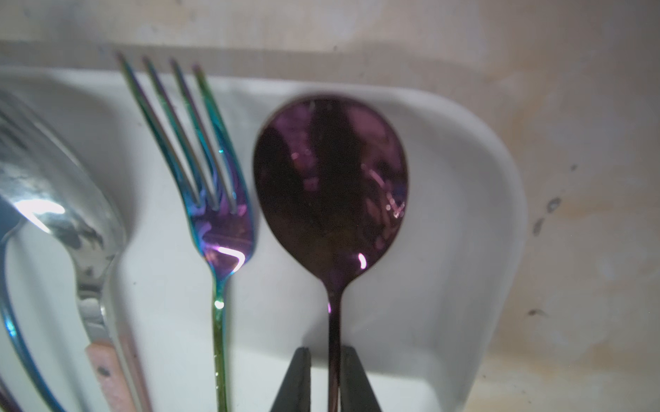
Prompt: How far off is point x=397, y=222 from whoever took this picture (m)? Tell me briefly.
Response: The range from the camera to point x=397, y=222 is 0.070 meters.

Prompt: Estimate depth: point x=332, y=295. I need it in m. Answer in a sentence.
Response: The estimated depth of point x=332, y=295 from the camera is 0.079 meters.

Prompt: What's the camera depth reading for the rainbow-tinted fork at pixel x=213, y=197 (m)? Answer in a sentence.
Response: Seen from the camera, the rainbow-tinted fork at pixel x=213, y=197 lies at a depth of 0.071 meters.

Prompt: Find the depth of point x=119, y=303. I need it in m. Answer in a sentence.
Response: From the viewpoint of this photo, point x=119, y=303 is 0.092 meters away.

